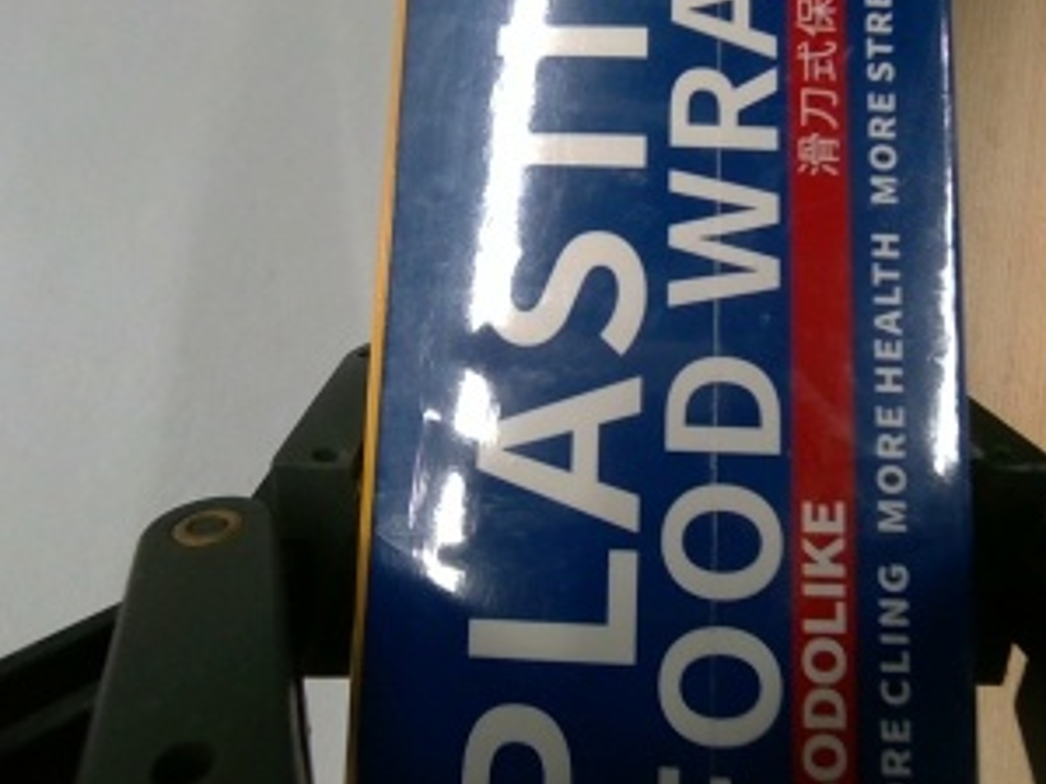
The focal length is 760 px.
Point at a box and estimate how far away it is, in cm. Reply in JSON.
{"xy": [662, 362], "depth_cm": 7.1}
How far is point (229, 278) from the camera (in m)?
0.167
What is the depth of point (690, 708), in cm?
6.5
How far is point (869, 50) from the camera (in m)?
0.073
